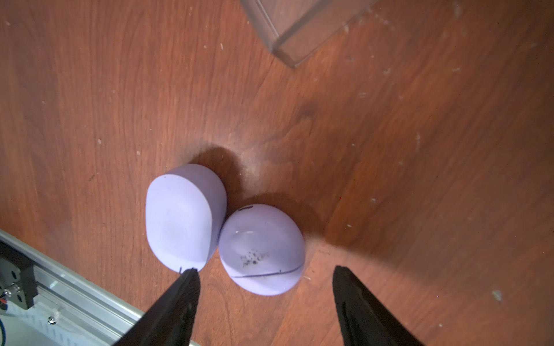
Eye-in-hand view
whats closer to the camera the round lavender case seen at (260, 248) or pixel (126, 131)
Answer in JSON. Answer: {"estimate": "round lavender case seen at (260, 248)"}
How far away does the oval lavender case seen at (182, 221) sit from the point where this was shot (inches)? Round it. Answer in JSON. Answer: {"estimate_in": 4}
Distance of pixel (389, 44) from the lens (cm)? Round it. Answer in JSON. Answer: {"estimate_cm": 8}
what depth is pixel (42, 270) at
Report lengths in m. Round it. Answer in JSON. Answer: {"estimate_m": 0.19}
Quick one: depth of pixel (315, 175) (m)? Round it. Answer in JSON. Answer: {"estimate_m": 0.10}
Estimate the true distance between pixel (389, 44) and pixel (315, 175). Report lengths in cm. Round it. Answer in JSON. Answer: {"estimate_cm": 6}
